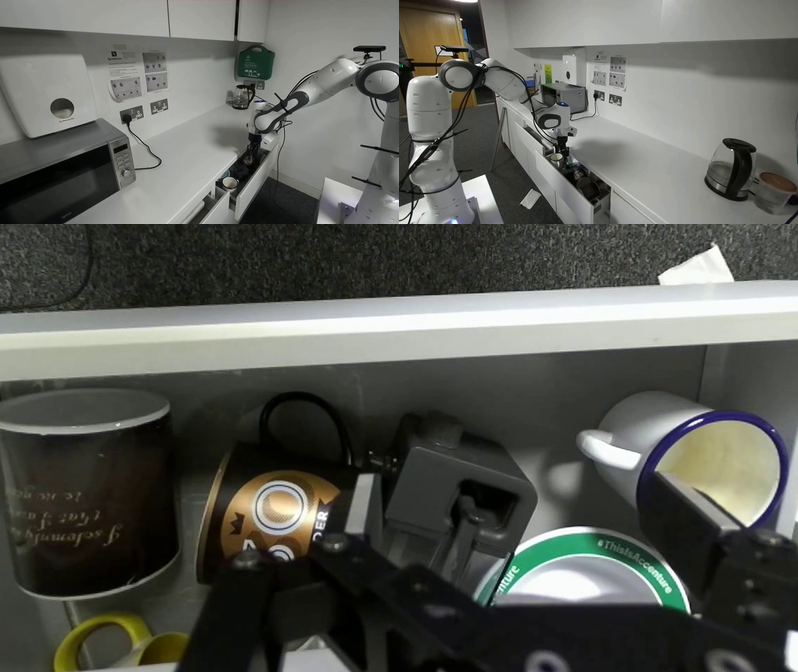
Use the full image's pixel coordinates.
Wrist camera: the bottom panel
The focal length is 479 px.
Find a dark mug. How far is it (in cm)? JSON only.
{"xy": [86, 500], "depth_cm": 25.3}
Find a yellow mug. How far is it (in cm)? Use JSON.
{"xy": [162, 649], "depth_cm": 33.4}
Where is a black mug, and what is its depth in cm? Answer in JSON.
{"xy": [271, 506], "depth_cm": 26.6}
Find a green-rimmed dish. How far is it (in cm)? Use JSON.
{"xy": [577, 543], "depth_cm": 33.9}
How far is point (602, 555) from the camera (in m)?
0.344
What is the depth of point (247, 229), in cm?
92.0
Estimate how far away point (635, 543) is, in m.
0.342
